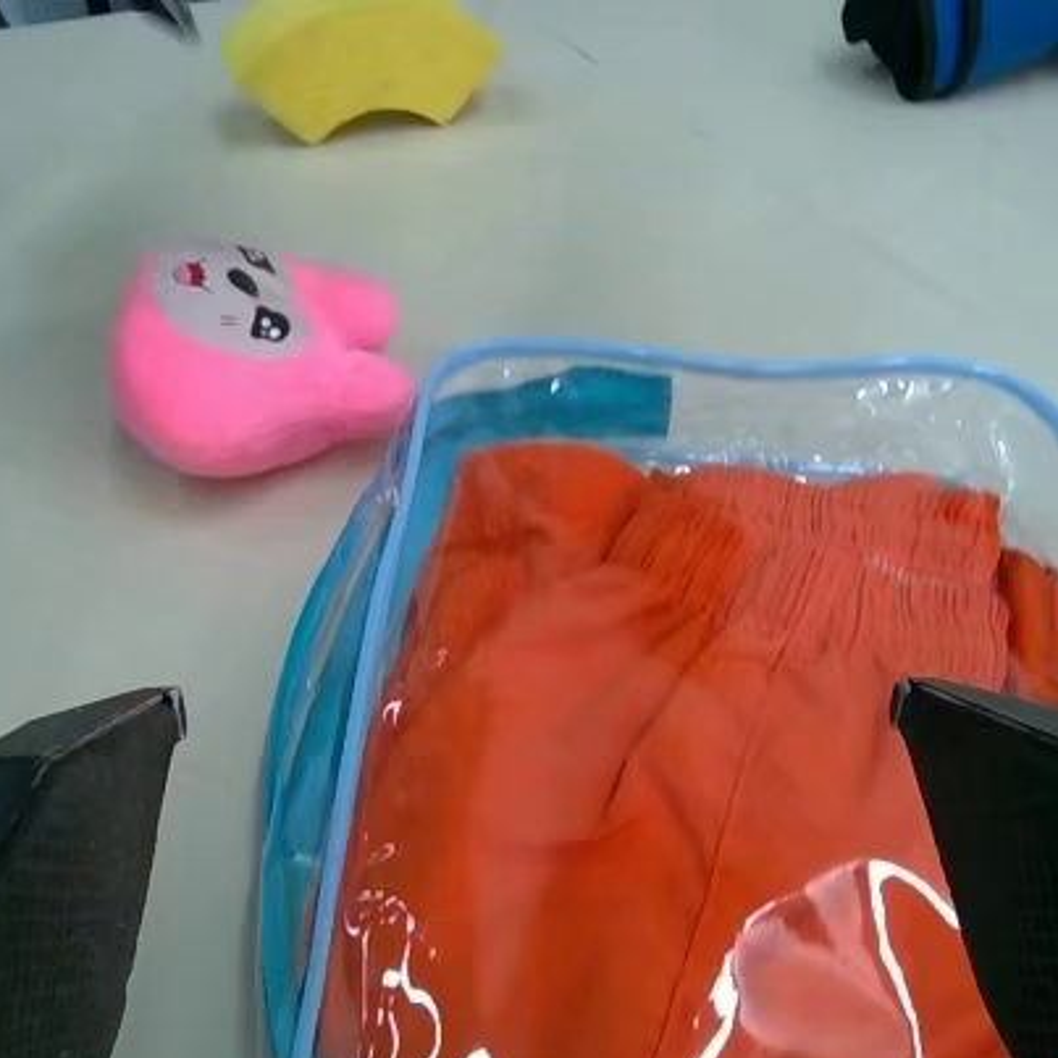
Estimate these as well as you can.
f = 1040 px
(1) Would tapping the pink plush charm from the left move it closer to the middle of the image?
[a] no
[b] yes
Solution: b
(2) Where should a highlight box go to cover the pink plush charm, right or left?
[a] left
[b] right
Solution: a
